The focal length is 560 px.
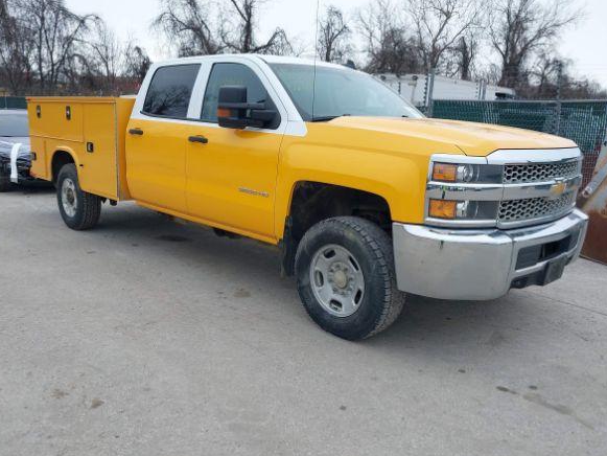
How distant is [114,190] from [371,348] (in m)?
3.54

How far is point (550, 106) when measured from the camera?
9.11m

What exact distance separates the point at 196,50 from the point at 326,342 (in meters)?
32.2

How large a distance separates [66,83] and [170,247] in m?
29.0

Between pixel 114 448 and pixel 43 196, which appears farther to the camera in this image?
pixel 43 196

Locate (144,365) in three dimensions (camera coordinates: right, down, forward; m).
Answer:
(-1.04, 0.90, 3.64)

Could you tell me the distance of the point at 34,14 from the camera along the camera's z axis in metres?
27.9

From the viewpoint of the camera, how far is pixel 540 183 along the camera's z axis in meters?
3.77

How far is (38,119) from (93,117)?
5.36ft

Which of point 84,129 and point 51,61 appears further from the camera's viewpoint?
point 51,61

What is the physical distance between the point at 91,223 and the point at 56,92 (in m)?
27.4

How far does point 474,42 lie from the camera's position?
1766 inches

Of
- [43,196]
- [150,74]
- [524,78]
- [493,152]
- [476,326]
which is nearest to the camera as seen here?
[493,152]

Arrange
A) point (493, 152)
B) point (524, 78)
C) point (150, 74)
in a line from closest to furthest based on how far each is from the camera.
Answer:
point (493, 152)
point (150, 74)
point (524, 78)

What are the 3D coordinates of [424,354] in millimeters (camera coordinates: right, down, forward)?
(859, 893, 3997)

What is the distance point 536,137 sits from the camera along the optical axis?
13.6 feet

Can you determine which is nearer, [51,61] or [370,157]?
[370,157]

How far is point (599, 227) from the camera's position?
665 centimetres

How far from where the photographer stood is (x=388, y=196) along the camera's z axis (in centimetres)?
365

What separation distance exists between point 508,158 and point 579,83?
40.1 meters

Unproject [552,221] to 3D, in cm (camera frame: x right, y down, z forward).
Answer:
(179, -5, 409)

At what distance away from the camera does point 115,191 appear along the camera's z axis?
609 cm

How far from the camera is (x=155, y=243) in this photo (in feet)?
22.4
